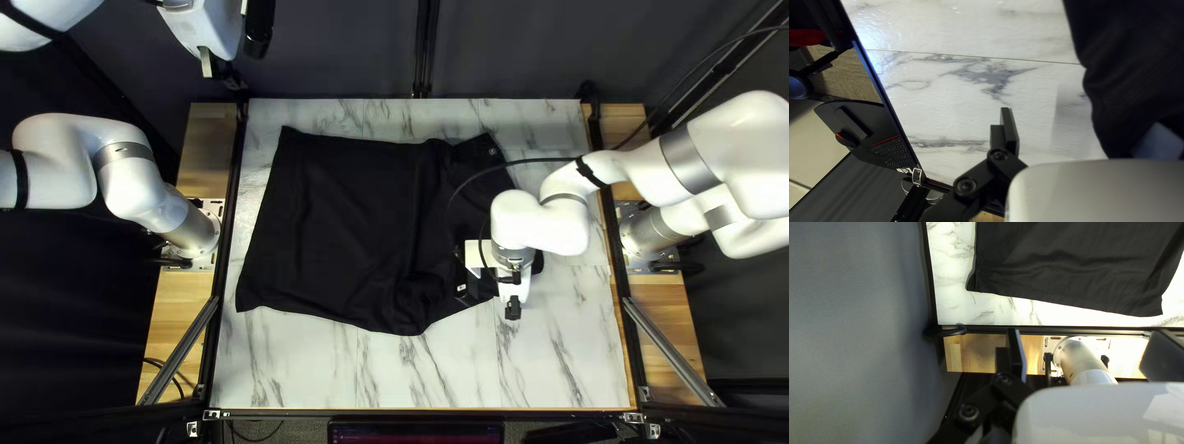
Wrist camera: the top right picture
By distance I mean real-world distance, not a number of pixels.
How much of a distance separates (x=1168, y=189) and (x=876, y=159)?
102.3 cm

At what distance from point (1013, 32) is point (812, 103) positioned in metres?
2.334

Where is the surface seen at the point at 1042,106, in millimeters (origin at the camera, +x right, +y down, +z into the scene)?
(61, -6, 218)

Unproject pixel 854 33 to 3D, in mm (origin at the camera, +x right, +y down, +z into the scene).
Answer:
(-148, -90, 251)

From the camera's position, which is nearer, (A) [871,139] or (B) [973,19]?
(B) [973,19]

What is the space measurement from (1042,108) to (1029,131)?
3.9 cm

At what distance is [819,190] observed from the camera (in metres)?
0.970

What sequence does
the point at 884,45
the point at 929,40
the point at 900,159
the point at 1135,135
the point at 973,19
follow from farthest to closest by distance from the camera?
the point at 900,159 > the point at 884,45 > the point at 929,40 > the point at 973,19 > the point at 1135,135

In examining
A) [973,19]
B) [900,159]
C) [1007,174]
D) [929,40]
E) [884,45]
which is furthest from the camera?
[900,159]

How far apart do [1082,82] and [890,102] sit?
0.857 feet

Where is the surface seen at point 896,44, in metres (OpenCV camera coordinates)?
(-0.091, -0.072, 0.231)

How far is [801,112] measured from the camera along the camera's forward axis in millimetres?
1867

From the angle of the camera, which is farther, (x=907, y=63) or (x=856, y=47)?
(x=856, y=47)

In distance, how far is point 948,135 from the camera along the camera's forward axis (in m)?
0.308

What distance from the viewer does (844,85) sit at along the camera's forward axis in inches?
74.95

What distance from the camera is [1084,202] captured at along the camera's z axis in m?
0.063

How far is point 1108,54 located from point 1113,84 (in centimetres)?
2.2

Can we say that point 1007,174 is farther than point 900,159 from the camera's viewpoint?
No

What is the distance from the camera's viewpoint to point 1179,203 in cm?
6.2

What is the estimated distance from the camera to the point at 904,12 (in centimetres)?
20.2

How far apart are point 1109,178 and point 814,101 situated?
7.972ft

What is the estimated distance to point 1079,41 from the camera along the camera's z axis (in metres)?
0.163

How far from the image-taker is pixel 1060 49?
176mm
